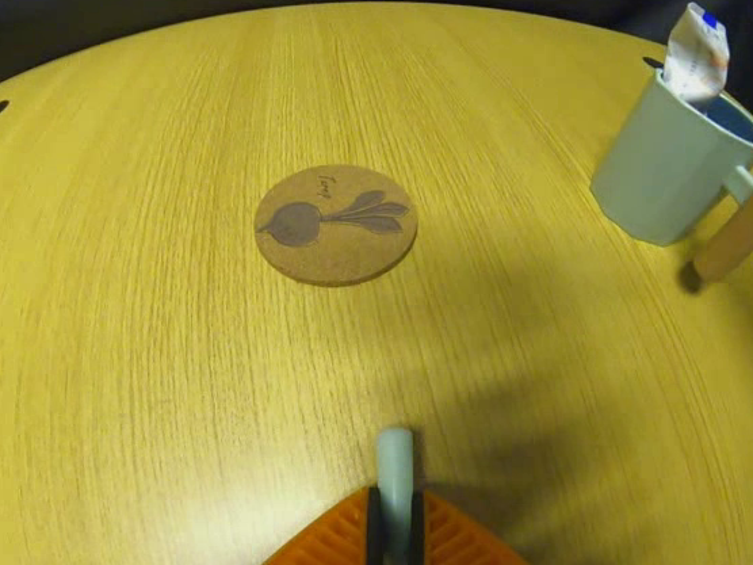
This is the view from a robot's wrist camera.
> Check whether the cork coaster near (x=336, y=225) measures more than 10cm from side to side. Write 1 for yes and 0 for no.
0
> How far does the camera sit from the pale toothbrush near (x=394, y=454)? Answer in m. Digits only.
0.15
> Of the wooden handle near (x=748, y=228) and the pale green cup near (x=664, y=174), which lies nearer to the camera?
wooden handle
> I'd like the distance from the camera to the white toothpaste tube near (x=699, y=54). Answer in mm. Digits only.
148
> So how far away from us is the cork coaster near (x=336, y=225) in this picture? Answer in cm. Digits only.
20
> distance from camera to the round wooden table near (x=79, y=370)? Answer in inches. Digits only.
6
